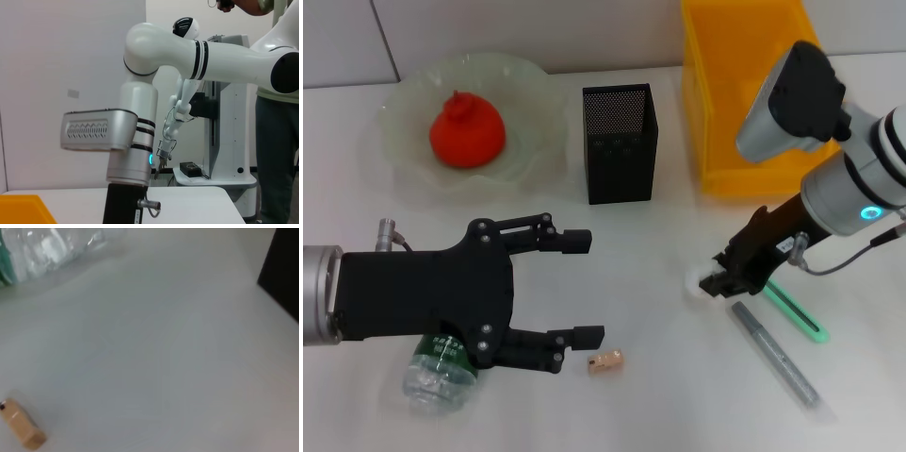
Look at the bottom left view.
Does the eraser at (x=22, y=424) measure less than 3 cm from side to side?
a. No b. Yes
b.
how long is the thing, the eraser at (x=22, y=424)
a. 2 cm b. 4 cm
b.
Say the depth of the eraser at (x=22, y=424).
a. 66 cm b. 39 cm c. 23 cm
c.
Determine the distance from the bottle at (x=18, y=239) to the eraser at (x=22, y=424).
a. 58 cm b. 123 cm c. 13 cm d. 27 cm
c.
